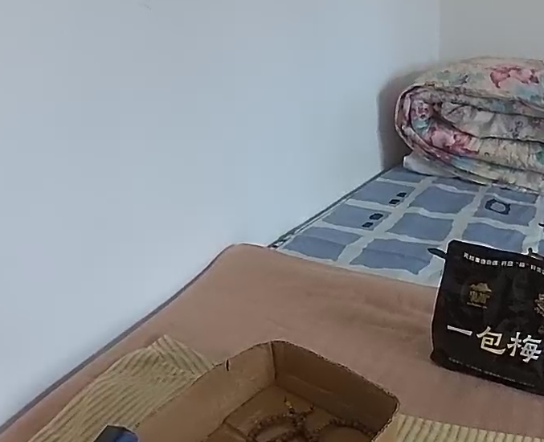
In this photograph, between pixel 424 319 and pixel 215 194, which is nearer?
pixel 424 319

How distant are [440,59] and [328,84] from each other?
2.568ft

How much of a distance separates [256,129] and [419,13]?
864 millimetres

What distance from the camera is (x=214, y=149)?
773 mm

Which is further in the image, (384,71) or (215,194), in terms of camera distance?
(384,71)

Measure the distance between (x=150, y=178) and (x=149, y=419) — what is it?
35.5 centimetres

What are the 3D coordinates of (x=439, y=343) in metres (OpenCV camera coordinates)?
(0.193, 0.140, 0.535)

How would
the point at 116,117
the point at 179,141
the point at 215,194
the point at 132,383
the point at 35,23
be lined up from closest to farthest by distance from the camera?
the point at 35,23
the point at 132,383
the point at 116,117
the point at 179,141
the point at 215,194

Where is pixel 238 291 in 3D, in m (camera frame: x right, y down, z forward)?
(-0.051, 0.104, 0.731)

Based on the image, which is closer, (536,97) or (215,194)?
(215,194)

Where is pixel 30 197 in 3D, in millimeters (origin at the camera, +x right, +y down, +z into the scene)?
(-276, -34, 517)

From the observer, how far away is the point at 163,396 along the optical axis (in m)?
0.52

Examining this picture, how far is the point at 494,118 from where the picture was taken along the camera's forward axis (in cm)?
112.9

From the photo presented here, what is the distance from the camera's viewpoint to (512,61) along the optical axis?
115.5 centimetres

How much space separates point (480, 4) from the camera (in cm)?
145.0

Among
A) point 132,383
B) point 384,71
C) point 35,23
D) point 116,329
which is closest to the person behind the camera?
point 35,23

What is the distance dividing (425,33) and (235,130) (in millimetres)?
974

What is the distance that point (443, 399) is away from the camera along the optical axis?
0.49 meters

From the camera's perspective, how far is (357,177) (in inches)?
48.33

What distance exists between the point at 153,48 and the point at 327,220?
0.54 m

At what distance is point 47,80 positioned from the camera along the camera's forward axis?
0.51m

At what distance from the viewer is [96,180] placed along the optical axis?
23.38 inches

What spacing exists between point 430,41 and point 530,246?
36.56 inches
